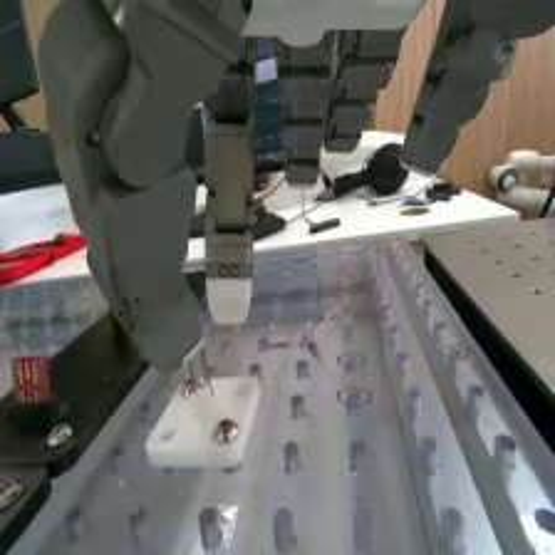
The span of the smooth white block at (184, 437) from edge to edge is 3.9 centimeters.
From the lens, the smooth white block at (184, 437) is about 13.1 centimeters away.
